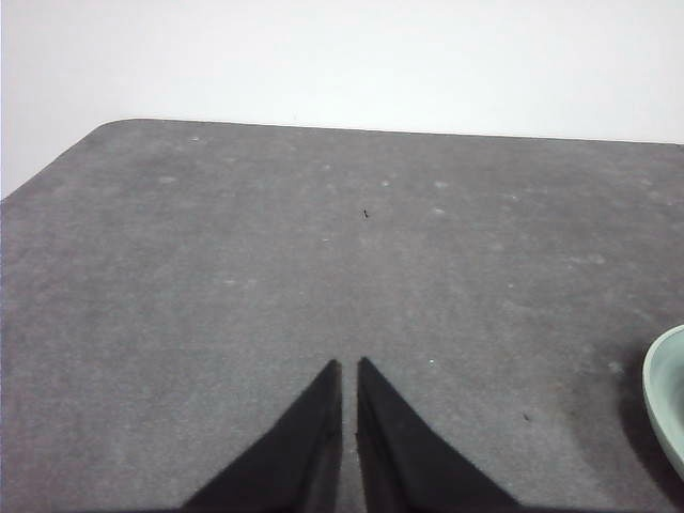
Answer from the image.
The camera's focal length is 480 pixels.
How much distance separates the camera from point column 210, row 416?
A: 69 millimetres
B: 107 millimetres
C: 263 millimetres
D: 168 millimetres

C

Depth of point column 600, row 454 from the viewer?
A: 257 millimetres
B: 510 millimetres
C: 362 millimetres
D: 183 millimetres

A

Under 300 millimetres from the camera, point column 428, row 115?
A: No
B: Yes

A

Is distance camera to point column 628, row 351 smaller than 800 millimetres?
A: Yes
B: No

A

